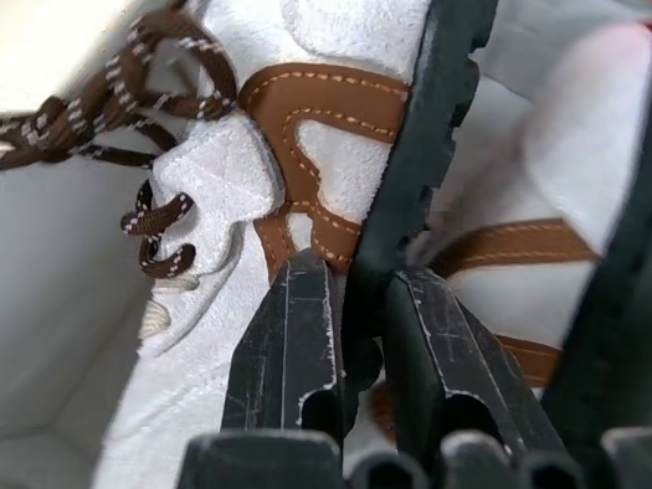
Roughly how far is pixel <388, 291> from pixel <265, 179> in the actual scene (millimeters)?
Close to 33 millimeters.
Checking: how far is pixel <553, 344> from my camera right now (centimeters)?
Pixel <553, 344> sits about 11 centimeters away.
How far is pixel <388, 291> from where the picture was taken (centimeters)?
Roughly 10 centimeters from the viewpoint.
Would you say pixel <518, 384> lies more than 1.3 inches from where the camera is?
Yes
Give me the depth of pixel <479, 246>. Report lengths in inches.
Somewhere near 5 inches.
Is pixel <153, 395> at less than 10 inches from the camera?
Yes
